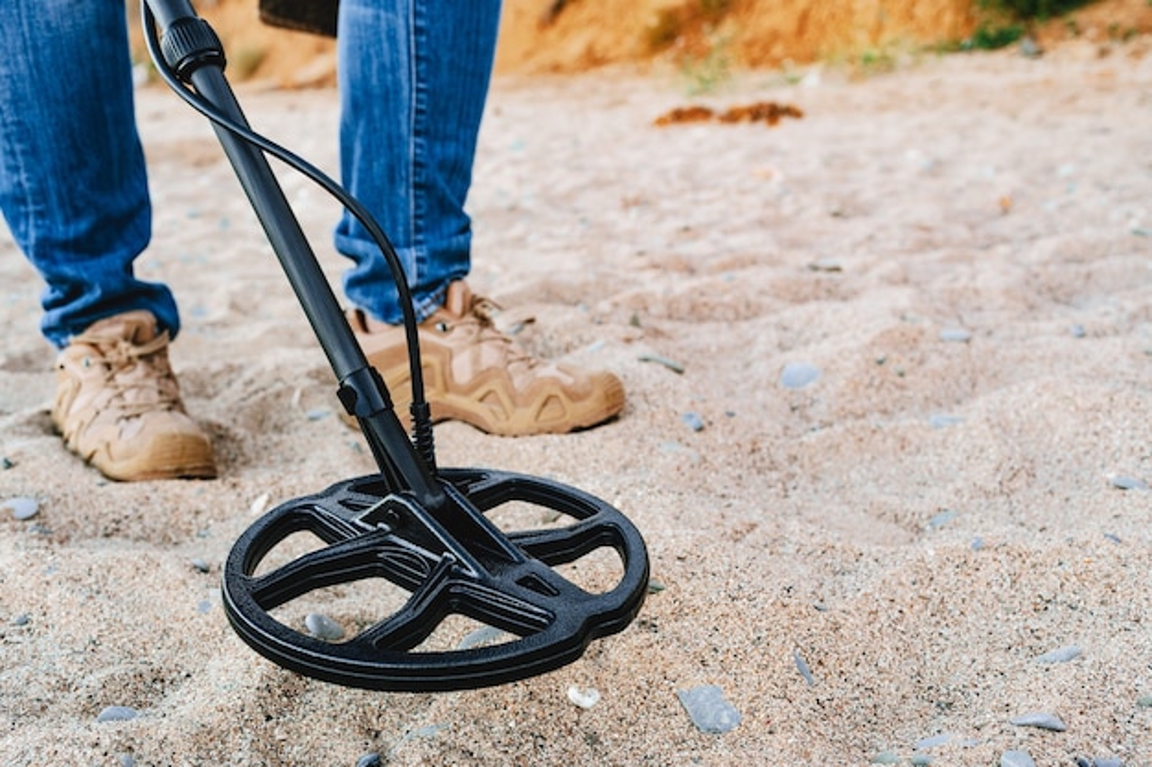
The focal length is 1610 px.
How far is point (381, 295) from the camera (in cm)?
140.1
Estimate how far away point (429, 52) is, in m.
1.30
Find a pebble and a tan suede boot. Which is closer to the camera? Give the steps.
Pebble: pixel (709, 709), depth ≈ 105.3 cm
Tan suede boot: pixel (484, 374), depth ≈ 141.6 cm
Compare the depths: 105.3 < 141.6
Closer to the camera: pebble
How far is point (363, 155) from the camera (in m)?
1.33
